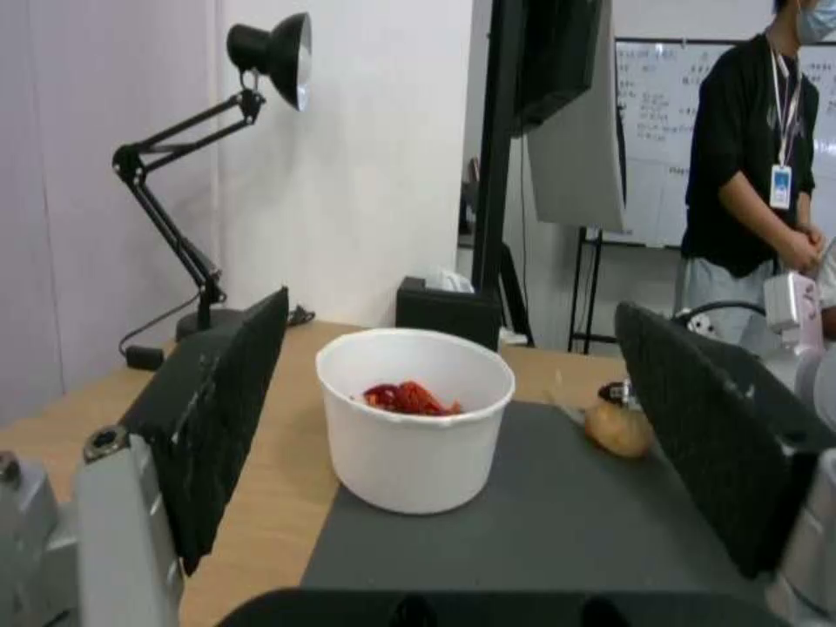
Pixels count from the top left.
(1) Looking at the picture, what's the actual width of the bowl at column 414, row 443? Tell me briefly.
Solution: Close to 0.182 meters.
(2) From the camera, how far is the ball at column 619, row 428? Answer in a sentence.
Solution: I'd say 0.535 meters.
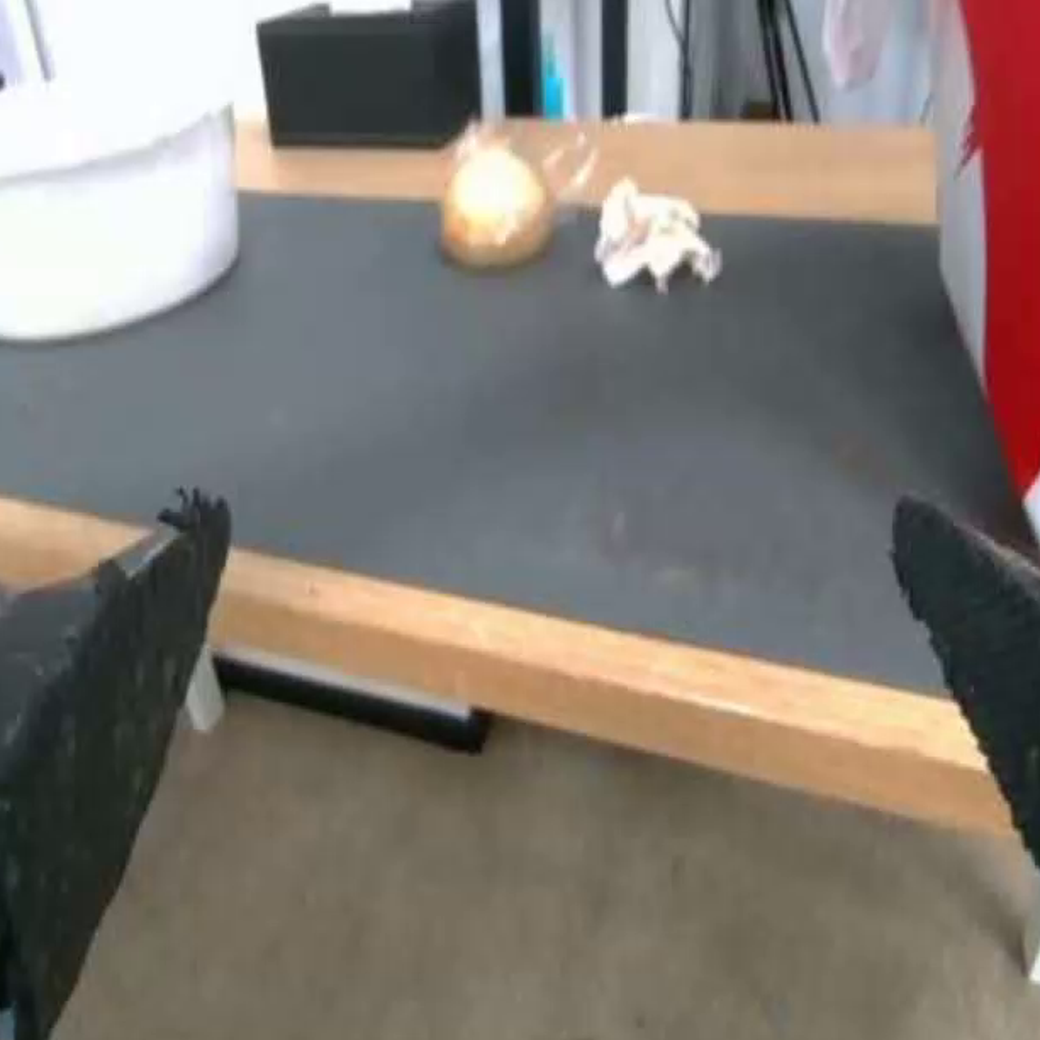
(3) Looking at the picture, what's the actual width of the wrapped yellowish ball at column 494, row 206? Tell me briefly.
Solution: Close to 0.075 meters.
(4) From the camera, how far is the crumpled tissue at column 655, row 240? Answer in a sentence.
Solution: I'd say 0.525 meters.
